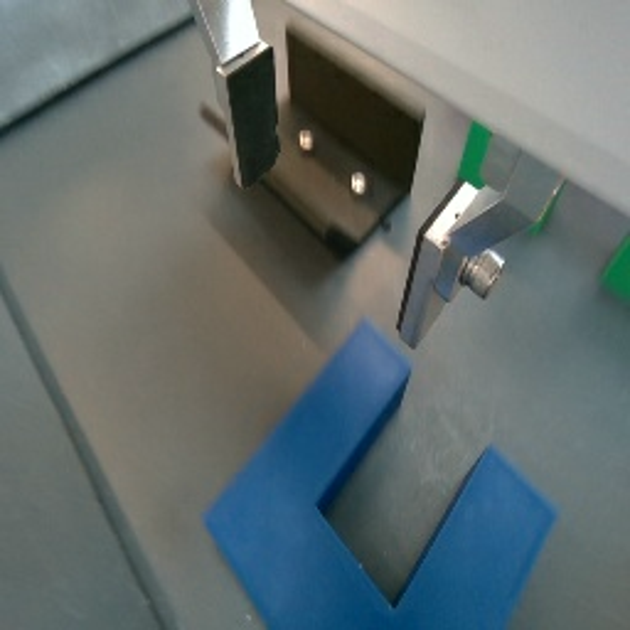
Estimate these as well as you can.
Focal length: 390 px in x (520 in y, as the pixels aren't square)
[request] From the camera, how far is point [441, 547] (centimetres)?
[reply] About 14.5 cm
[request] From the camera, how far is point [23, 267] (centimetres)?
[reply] About 25.2 cm
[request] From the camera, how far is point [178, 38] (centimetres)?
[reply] About 36.8 cm
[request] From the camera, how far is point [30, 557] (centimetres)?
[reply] About 15.0 cm
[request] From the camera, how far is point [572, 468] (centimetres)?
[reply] About 18.5 cm
